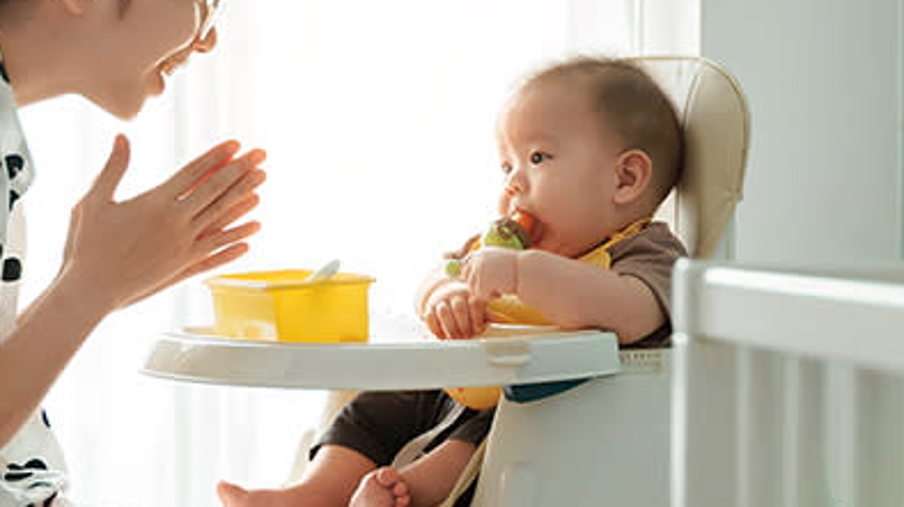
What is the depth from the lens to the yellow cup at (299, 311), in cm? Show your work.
Edge pixels: (212, 306), (369, 306)
True size parallel to the image plane ≈ 13.4 cm
Size in the image = 369 − 212 = 157 px
Focal length ≈ 1550 px
Depth = focal length × true size / size in the image = 1550 × 13.4 / 157 = 132.3 cm
